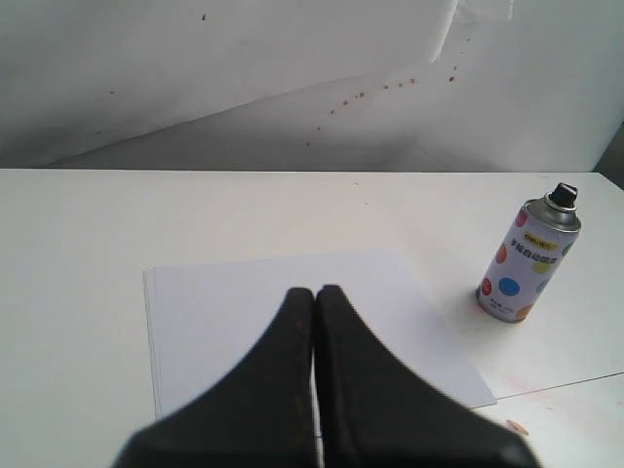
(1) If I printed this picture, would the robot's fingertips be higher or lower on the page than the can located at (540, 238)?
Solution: lower
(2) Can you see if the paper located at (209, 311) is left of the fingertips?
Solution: yes
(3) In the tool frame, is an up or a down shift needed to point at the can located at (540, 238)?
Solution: down
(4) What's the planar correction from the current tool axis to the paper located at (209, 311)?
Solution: 10.2 cm to the left, 18.5 cm down
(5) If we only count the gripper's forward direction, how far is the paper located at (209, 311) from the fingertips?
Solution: 30.8 cm
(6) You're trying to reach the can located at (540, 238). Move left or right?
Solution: right
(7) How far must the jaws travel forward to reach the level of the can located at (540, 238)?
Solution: 34.4 cm
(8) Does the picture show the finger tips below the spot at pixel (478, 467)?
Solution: no
